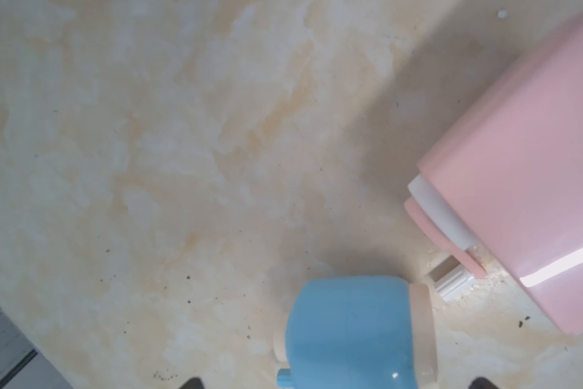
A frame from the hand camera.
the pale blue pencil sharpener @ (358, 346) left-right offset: 1.2 cm right
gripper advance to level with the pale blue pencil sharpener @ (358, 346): 1.6 cm
